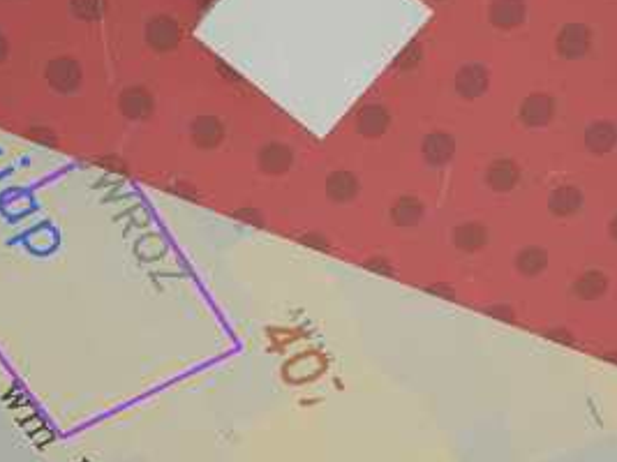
Prompt: From where this photo was taken, how far away is the cube located at 310,17? Use inches. Number only.
Response: 7.2

Prompt: Pixel 405,421 is how far from the camera? Use inches. Number only.
Response: 10.4

Prompt: How far apart, point to point, are the cube located at 310,17 and pixel 310,209? Use inches. Number only.
Response: 2.7

Prompt: How far away from the viewer does pixel 310,209 sit? Use inches. Number only.
Response: 9.3

Prompt: Is pixel 232,440 less than 7 in from the camera?
Response: no

Prompt: Now find how far pixel 232,440 is from pixel 613,93. Use inches. Number only.
Response: 5.9

Prompt: How far away from the viewer does pixel 523,264 sit? Use inches. Number only.
Response: 9.7

Prompt: How far off is pixel 613,93 from whoever took this picture? Use inches. Number only.
Response: 9.0

